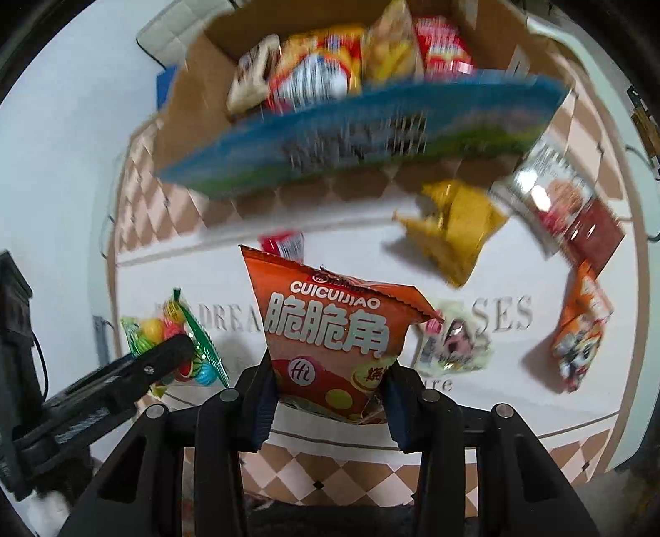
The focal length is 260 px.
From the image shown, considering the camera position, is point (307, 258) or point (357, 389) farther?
point (307, 258)

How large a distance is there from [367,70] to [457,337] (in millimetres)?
252

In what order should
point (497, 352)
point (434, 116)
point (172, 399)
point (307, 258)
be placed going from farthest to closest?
1. point (172, 399)
2. point (307, 258)
3. point (497, 352)
4. point (434, 116)

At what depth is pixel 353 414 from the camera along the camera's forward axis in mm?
89

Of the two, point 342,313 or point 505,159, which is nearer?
point 342,313

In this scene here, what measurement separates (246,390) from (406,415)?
0.052 meters

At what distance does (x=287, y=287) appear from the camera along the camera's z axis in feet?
0.278

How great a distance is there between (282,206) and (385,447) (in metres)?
0.262

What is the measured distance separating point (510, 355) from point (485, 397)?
0.143 ft

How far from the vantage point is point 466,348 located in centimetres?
18.6

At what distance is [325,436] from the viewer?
0.225 metres

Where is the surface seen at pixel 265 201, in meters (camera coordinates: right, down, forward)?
(-0.066, -0.070, 0.256)

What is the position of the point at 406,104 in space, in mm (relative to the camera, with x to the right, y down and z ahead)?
(43, -93, 119)

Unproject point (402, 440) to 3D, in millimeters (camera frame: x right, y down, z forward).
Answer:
(22, 52, 63)

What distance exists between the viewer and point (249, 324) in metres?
0.256

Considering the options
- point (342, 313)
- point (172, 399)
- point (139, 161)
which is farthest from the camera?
point (139, 161)

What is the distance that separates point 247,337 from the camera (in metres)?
0.256

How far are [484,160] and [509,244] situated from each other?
0.257 ft

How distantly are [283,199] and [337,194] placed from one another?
0.184ft

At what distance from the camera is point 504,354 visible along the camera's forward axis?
174mm

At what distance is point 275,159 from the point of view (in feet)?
0.596

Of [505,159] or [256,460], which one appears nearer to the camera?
[505,159]

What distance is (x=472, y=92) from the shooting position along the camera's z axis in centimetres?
10.0
